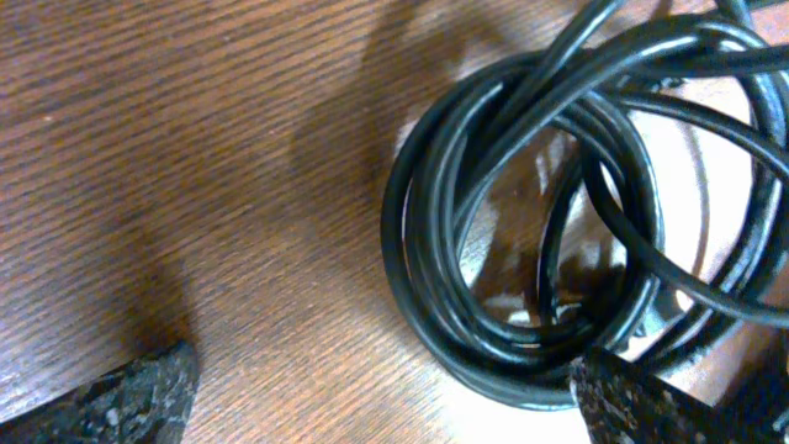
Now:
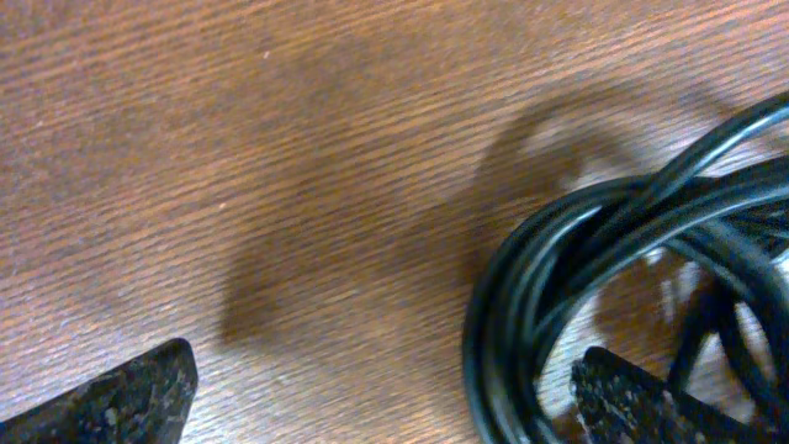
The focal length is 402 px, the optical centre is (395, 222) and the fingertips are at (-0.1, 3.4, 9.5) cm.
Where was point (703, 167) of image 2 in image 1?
[586, 36]
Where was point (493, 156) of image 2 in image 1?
[379, 41]
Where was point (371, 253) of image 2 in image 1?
[263, 160]
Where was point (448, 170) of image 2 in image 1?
[334, 59]
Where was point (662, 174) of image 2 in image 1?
[554, 47]
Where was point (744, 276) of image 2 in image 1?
[608, 142]
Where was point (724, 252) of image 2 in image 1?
[595, 120]
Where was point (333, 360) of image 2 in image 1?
[239, 285]
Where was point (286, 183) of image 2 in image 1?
[137, 83]
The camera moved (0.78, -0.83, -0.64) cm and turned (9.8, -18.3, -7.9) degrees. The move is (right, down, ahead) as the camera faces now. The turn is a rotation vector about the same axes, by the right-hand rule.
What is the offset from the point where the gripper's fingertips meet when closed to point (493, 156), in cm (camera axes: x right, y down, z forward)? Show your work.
In image 1: (379, 41)
Lens distortion: small
Corrected for the turn = (379, 41) rotated by (-9.8, 18.3, 7.9) degrees = (528, 121)
Parallax in x = 528 - 493 = 35 px
Pixels from centre = 528 - 395 = 133 px
Depth = (focal length * move right - pixels from centre * move ahead) / parallax = (402 * 0.78 - 133 * (-0.64)) / 35 = (313.56 - (-85.12)) / 35 = 398.68 / 35 = 11.4 cm
Right of the camera = (x - centre x) * depth / focal length = (493 - 395) * 11.4 / 402 = 2.8 cm
Down from the camera = (y - centre y) * depth / focal length = (156 - 222) * 11.4 / 402 = -1.9 cm
Offset = (right, down, depth) - fingertips = (2.8, -1.9, 11.4) - (-0.1, 3.4, 9.5) = (2.9, -5.3, 1.9) cm
Between the fingers? no
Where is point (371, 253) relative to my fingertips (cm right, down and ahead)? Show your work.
In image 1: (263, 160)
Lens distortion: small
Corrected for the turn = (263, 160) rotated by (-9.8, 18.3, 7.9) degrees = (401, 223)
Parallax in x = 401 - 371 = 30 px
Pixels from centre = 401 - 395 = 6 px
Depth = (focal length * move right - pixels from centre * move ahead) / parallax = (402 * 0.78 - 6 * (-0.64)) / 30 = (313.56 - (-3.84)) / 30 = 317.4 / 30 = 10.6 cm
Right of the camera = (x - centre x) * depth / focal length = (371 - 395) * 10.6 / 402 = -0.6 cm
Down from the camera = (y - centre y) * depth / focal length = (253 - 222) * 10.6 / 402 = 0.8 cm
Offset = (right, down, depth) - fingertips = (-0.6, 0.8, 10.6) - (-0.1, 3.4, 9.5) = (-0.5, -2.6, 1.1) cm
Between the fingers? no
